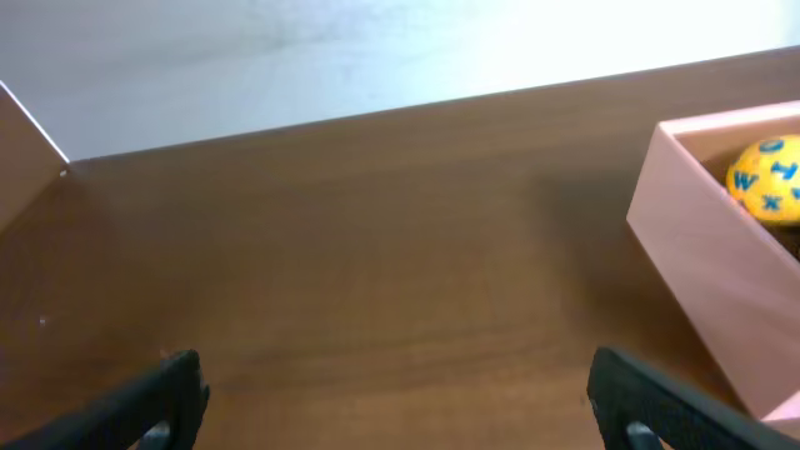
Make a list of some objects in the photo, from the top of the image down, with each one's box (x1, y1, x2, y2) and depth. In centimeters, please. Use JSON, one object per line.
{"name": "pink box", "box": [628, 101, 800, 436], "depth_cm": 25.0}
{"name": "yellow letter ball", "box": [726, 135, 800, 225], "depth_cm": 28.7}

